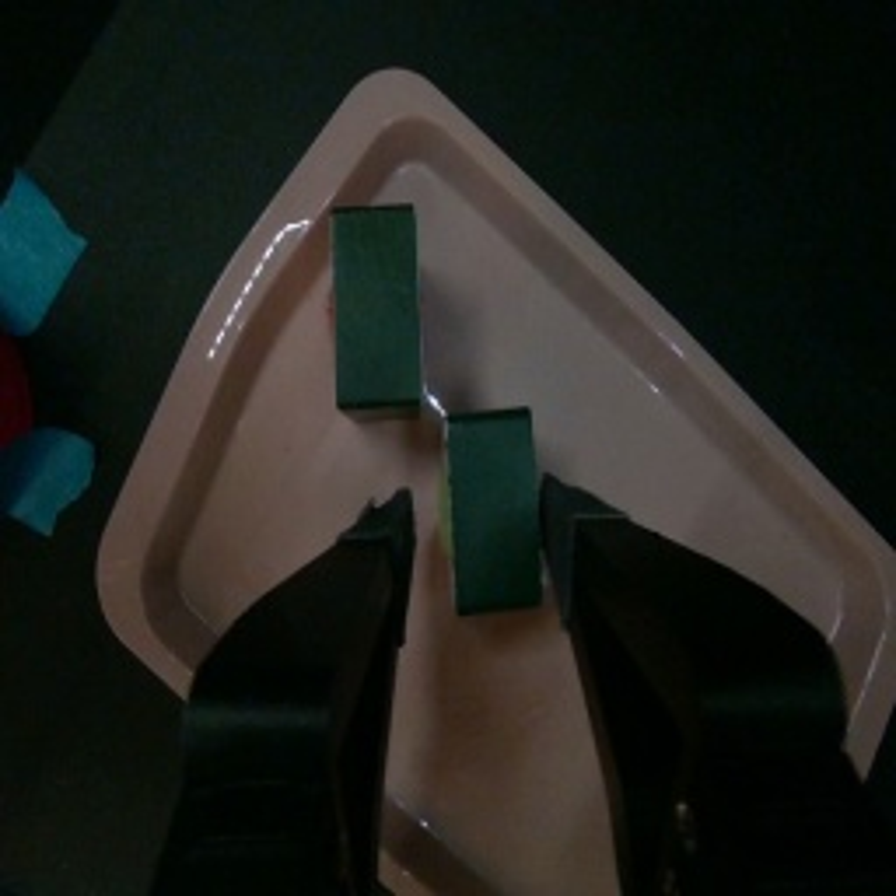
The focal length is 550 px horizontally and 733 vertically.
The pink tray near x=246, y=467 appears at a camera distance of 16.8 centimeters.
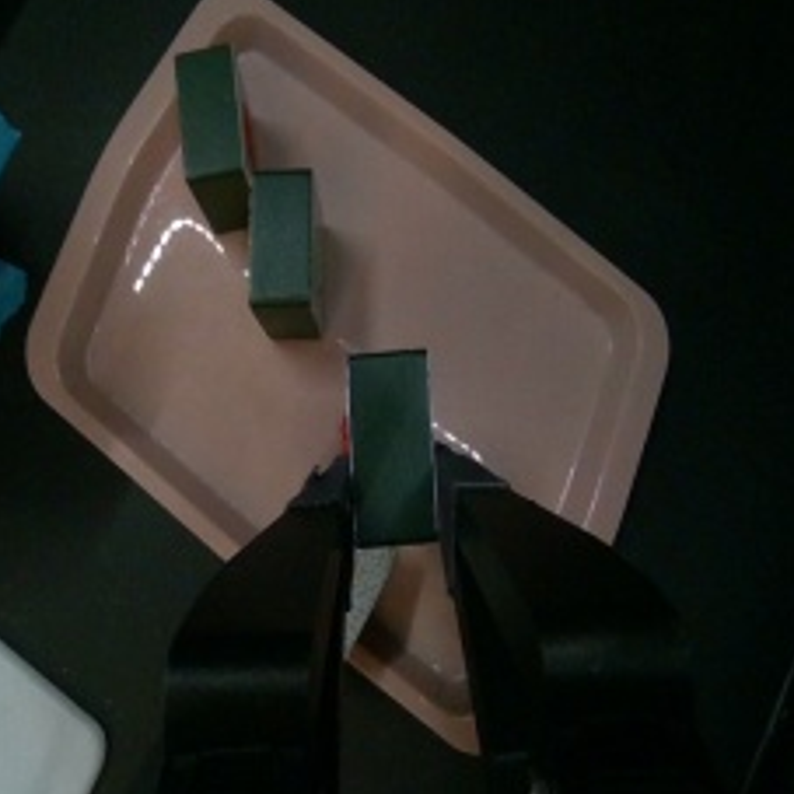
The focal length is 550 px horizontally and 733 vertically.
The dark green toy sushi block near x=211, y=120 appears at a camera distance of 18.4 centimeters.
